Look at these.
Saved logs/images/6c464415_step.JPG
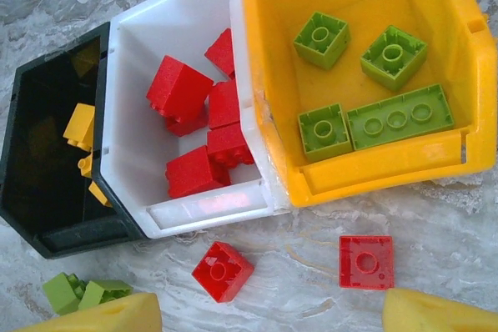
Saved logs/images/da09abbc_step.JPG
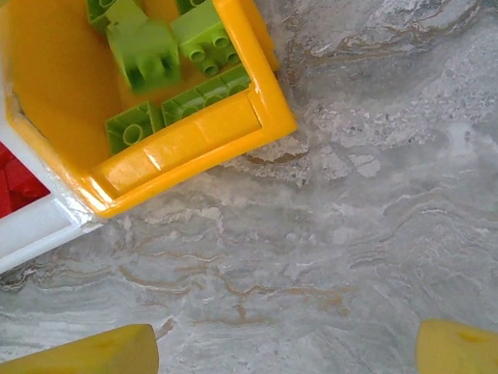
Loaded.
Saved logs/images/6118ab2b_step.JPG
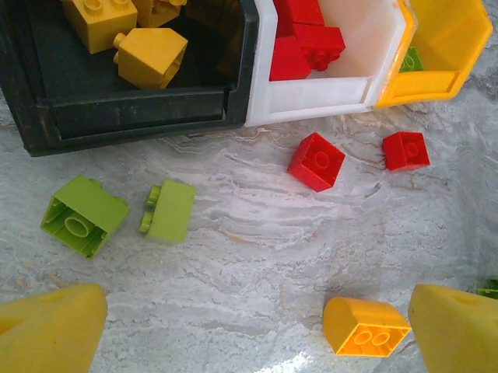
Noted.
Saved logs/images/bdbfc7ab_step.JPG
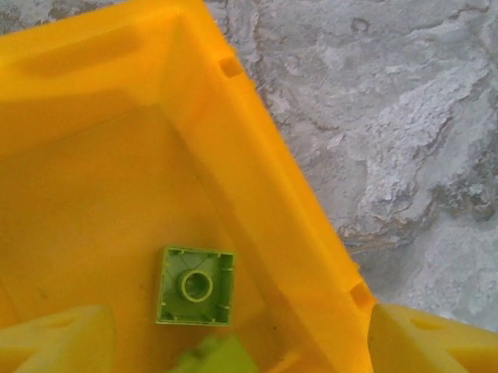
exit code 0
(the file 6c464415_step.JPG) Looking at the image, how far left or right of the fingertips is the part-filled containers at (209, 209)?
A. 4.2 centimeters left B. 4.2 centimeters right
A. 4.2 centimeters left
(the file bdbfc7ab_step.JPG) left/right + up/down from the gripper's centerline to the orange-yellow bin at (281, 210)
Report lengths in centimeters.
1.4 centimeters right / 0.2 centimeters up.
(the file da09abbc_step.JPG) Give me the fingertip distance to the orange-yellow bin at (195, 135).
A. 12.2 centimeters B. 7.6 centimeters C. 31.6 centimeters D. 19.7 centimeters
A. 12.2 centimeters
